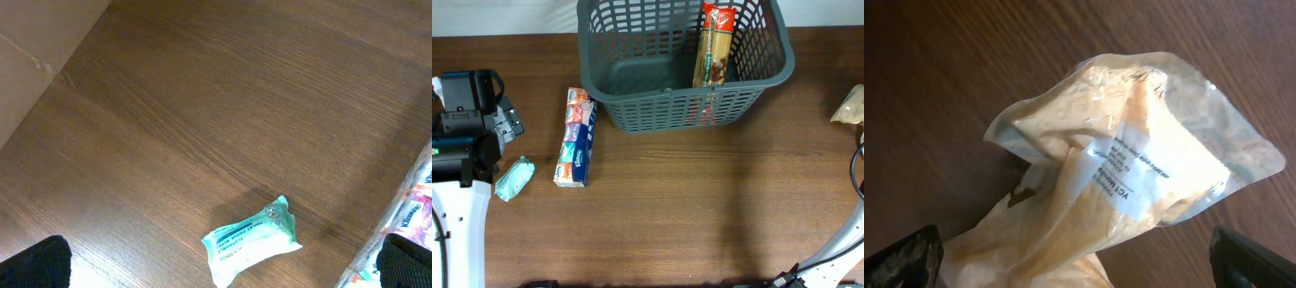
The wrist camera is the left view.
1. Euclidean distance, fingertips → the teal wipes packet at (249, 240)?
253 mm
